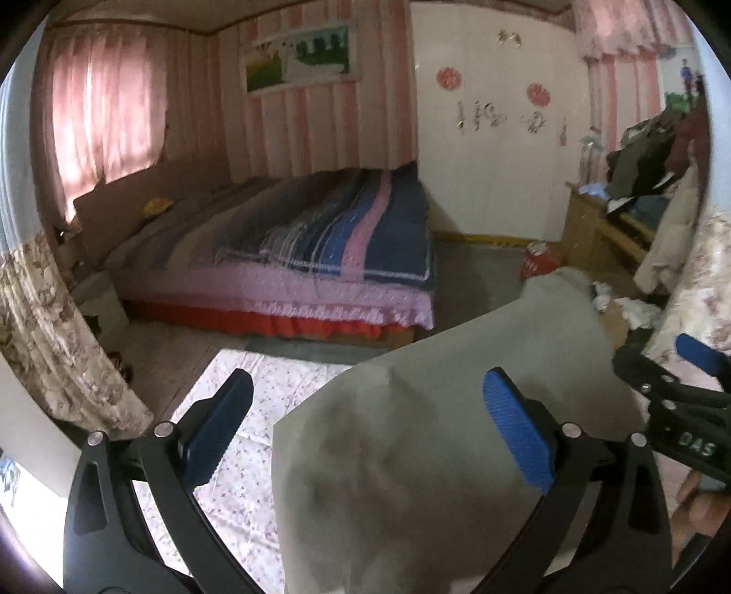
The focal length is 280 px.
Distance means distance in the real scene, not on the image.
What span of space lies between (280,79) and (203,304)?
251.2 centimetres

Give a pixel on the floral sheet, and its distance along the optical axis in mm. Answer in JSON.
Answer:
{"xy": [238, 457], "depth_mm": 205}

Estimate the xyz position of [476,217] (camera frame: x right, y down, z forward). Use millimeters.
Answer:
(946, -651, 2238)

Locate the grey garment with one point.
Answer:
[411, 457]

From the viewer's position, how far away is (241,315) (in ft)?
4.246

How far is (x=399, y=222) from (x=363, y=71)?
2068 mm

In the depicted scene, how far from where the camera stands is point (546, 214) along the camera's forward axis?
2078 millimetres

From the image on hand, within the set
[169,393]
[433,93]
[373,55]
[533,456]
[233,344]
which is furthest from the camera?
[373,55]

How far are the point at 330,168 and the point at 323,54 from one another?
4.263ft

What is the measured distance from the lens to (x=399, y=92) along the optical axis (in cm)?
223.0

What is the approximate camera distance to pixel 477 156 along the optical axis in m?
1.966

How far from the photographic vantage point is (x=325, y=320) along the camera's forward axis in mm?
1216

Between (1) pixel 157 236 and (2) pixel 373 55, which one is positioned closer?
(1) pixel 157 236

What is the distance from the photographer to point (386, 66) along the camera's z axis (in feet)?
6.838

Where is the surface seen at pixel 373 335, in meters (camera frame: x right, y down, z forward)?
(0.034, 0.178, 1.206)

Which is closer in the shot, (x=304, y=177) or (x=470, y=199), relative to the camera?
(x=470, y=199)

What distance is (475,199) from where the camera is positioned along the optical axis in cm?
215.8

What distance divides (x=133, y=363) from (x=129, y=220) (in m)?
1.197

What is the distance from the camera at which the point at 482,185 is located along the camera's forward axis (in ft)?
6.847
